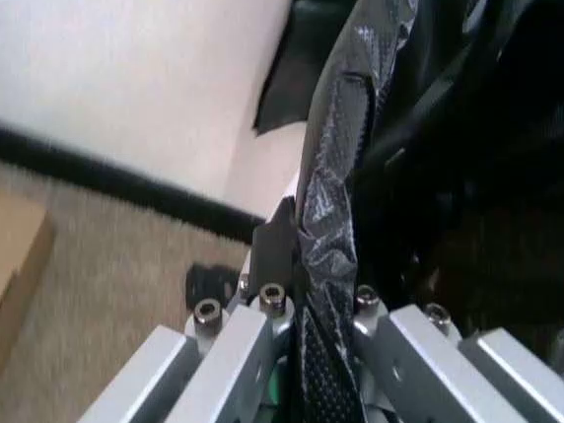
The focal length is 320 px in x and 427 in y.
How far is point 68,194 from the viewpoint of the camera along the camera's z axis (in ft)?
1.425

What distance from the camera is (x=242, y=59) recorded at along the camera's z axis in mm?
367

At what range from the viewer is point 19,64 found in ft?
1.156

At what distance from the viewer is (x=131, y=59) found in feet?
1.173

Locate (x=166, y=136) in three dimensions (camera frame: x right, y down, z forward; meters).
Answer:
(-0.152, -0.073, 0.417)

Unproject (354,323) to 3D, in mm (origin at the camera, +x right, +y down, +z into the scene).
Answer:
(20, 24, 90)

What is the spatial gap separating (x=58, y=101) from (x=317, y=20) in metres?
0.318

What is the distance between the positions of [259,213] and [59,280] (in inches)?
10.90

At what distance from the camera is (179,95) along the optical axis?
386 millimetres

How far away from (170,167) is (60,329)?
0.653 ft

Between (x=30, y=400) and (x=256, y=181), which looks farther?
(x=256, y=181)

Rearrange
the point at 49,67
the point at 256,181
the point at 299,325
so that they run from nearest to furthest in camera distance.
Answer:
the point at 299,325
the point at 49,67
the point at 256,181

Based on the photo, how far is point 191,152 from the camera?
1.427 ft

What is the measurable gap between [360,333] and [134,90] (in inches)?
14.74

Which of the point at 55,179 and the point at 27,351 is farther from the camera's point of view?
the point at 55,179

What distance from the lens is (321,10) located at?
11.03 inches

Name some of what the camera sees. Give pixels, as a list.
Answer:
- garbage bag (324, 276)

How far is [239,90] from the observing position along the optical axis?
15.29 inches
